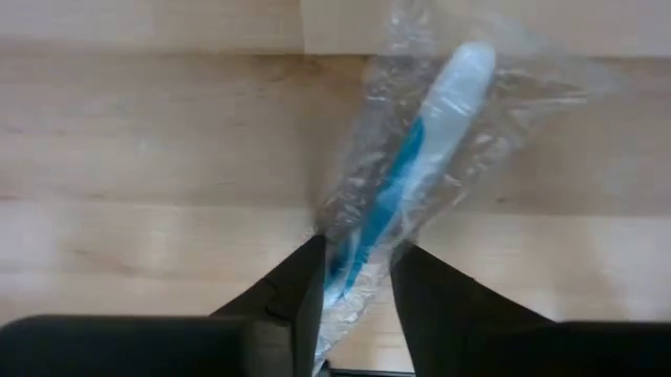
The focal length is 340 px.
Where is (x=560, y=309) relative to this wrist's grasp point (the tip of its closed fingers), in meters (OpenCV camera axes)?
(0.070, 0.023, 0.010)

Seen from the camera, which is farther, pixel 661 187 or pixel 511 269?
pixel 511 269

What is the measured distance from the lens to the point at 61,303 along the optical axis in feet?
0.396

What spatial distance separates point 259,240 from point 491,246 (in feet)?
0.204

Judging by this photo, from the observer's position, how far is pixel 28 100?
0.065 metres

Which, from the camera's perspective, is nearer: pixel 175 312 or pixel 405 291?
pixel 405 291

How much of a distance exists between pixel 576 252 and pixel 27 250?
0.514ft

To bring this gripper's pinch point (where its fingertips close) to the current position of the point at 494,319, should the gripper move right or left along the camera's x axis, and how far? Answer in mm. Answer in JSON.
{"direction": "right", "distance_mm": 18}

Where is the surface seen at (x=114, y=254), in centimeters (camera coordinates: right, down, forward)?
(-6.2, 1.8, 9.6)

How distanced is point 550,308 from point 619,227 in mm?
45

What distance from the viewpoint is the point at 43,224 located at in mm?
89

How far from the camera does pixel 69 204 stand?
0.269ft

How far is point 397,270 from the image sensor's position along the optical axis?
9.8cm

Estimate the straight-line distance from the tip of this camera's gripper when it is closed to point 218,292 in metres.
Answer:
0.050

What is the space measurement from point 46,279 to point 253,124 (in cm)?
9.7

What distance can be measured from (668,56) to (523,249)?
0.053 m

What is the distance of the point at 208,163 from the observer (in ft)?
0.235

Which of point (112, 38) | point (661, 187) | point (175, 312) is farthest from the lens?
point (175, 312)

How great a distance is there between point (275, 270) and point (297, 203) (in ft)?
0.053

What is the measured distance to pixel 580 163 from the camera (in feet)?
0.237

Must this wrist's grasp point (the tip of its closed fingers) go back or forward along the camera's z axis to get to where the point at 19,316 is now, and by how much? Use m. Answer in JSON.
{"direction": "forward", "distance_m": 0.028}

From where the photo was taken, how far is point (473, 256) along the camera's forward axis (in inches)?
3.78

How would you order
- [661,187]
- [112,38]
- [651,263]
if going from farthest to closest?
[651,263] > [661,187] > [112,38]

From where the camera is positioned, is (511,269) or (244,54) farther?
(511,269)

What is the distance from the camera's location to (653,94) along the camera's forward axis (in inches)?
2.40

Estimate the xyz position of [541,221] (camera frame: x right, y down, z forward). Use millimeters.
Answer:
(52, 8, 85)

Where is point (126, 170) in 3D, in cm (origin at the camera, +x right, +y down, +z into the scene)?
(-4.4, -0.4, 7.3)
